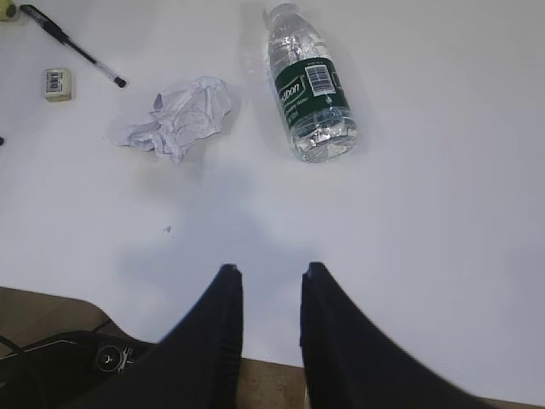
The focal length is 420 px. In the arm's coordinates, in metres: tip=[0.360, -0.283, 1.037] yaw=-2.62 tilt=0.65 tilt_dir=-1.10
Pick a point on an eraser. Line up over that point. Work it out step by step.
Eraser: at (56, 83)
Where the gripper would land: (254, 280)
Error right in the picture ≈ -0.197 m
Error up in the picture ≈ 0.194 m
Picture right, in the arm's axes = (cos(yaw), sin(yaw)) = (cos(-2.62), sin(-2.62)) = (-0.867, -0.498)
Picture up, in the arm's axes = (-sin(yaw), cos(yaw)) = (0.498, -0.867)
Move = error right · picture right + error up · picture up = -0.197 · (-0.867, -0.498) + 0.194 · (0.498, -0.867) = (0.267, -0.070) m
New position = tip + move = (0.360, -0.283) + (0.267, -0.070) = (0.627, -0.353) m
Distance to move = √(0.267² + (-0.070)²) = 0.276 m
Lined up to begin with (within 0.02 m)? 0.276 ≥ 0.02, so no
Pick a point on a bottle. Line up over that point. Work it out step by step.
Bottle: at (311, 85)
Where the gripper would land: (254, 280)
Error right in the picture ≈ 0.051 m
Error up in the picture ≈ 0.173 m
Picture right, in the arm's axes = (cos(yaw), sin(yaw)) = (cos(-2.62), sin(-2.62)) = (-0.867, -0.498)
Picture up, in the arm's axes = (-sin(yaw), cos(yaw)) = (0.498, -0.867)
Move = error right · picture right + error up · picture up = 0.051 · (-0.867, -0.498) + 0.173 · (0.498, -0.867) = (0.042, -0.175) m
New position = tip + move = (0.360, -0.283) + (0.042, -0.175) = (0.402, -0.458) m
Distance to move = √(0.042² + (-0.175)²) = 0.180 m
Lined up to begin with (within 0.02 m)? 0.180 ≥ 0.02, so no
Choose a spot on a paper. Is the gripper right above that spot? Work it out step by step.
Paper: at (180, 115)
Where the gripper would land: (254, 280)
Error right in the picture ≈ -0.067 m
Error up in the picture ≈ 0.146 m
Picture right, in the arm's axes = (cos(yaw), sin(yaw)) = (cos(-2.62), sin(-2.62)) = (-0.867, -0.498)
Picture up, in the arm's axes = (-sin(yaw), cos(yaw)) = (0.498, -0.867)
Move = error right · picture right + error up · picture up = -0.067 · (-0.867, -0.498) + 0.146 · (0.498, -0.867) = (0.131, -0.093) m
New position = tip + move = (0.360, -0.283) + (0.131, -0.093) = (0.491, -0.376) m
Distance to move = √(0.131² + (-0.093)²) = 0.161 m
Lined up (within 0.02 m)? 0.161 ≥ 0.02, so no
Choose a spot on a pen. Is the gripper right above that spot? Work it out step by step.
Pen: at (72, 44)
Where the gripper would land: (254, 280)
Error right in the picture ≈ -0.192 m
Error up in the picture ≈ 0.246 m
Picture right, in the arm's axes = (cos(yaw), sin(yaw)) = (cos(-2.62), sin(-2.62)) = (-0.867, -0.498)
Picture up, in the arm's axes = (-sin(yaw), cos(yaw)) = (0.498, -0.867)
Move = error right · picture right + error up · picture up = -0.192 · (-0.867, -0.498) + 0.246 · (0.498, -0.867) = (0.289, -0.118) m
New position = tip + move = (0.360, -0.283) + (0.289, -0.118) = (0.649, -0.401) m
Distance to move = √(0.289² + (-0.118)²) = 0.312 m
Lined up (within 0.02 m)? 0.312 ≥ 0.02, so no
